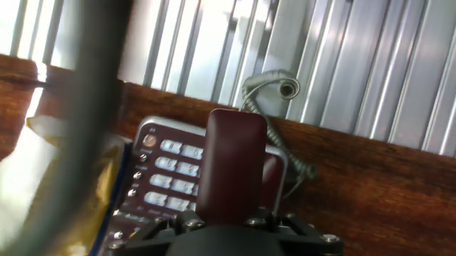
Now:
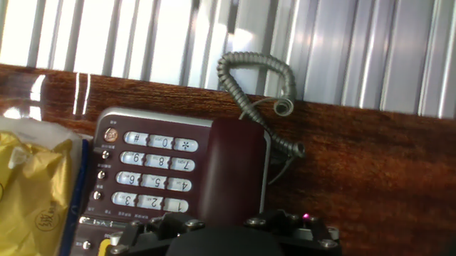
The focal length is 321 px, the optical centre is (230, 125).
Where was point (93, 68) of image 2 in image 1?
[135, 77]
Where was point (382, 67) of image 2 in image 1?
[394, 105]
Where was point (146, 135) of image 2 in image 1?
[180, 144]
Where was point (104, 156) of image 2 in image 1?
[141, 159]
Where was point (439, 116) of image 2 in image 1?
[440, 153]
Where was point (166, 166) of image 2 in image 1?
[194, 174]
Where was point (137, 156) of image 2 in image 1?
[171, 162]
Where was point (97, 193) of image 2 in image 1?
[132, 190]
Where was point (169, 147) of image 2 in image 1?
[199, 158]
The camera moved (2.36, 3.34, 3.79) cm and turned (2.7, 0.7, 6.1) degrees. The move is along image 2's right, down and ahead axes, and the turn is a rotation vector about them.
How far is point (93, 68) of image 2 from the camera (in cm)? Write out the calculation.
In image 1: (135, 77)
Lens distortion: small
Corrected for the turn = (135, 77) rotated by (-2.7, -0.7, -6.1) degrees = (127, 103)
Shift in y = 103 - 68 = 35 px
Pixels from centre = 103 - 125 = -22 px
Depth = (focal length · move down - pixels from centre · move ahead) / shift = (321 · 3.34 - (-22) · 3.79) / 35 = (1072.14 - (-83.38)) / 35 = 1155.52 / 35 = 33.0 cm
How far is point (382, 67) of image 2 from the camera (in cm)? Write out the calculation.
In image 1: (394, 105)
Lens distortion: small
Corrected for the turn = (394, 105) rotated by (-2.7, -0.7, -6.1) degrees = (386, 103)
Shift in y = 103 - 67 = 36 px
Pixels from centre = 103 - 125 = -22 px
Depth = (focal length · move down - pixels from centre · move ahead) / shift = (321 · 3.34 - (-22) · 3.79) / 36 = (1072.14 - (-83.38)) / 36 = 1155.52 / 36 = 32.1 cm
